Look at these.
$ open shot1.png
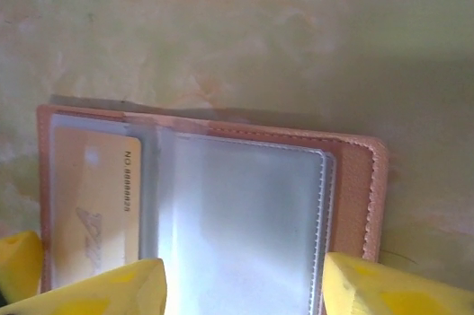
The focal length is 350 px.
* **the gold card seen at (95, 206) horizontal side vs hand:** left
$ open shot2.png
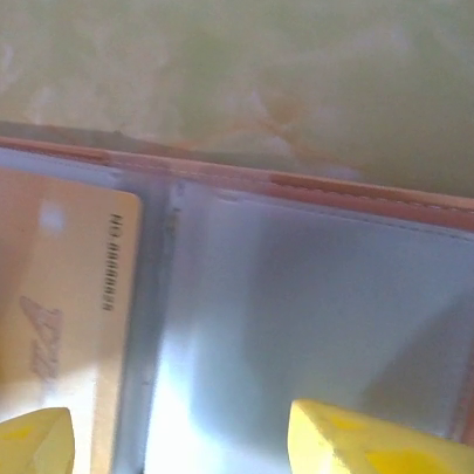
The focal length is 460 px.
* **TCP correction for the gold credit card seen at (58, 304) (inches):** left 1.3 and up 0.2
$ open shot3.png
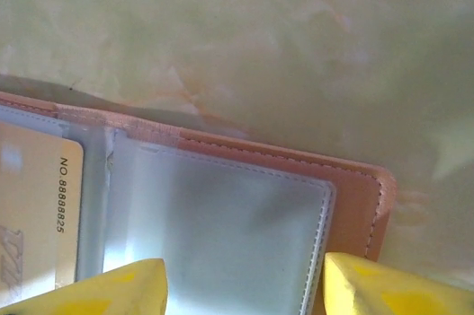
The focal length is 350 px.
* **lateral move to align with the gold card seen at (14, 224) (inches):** left 3.1
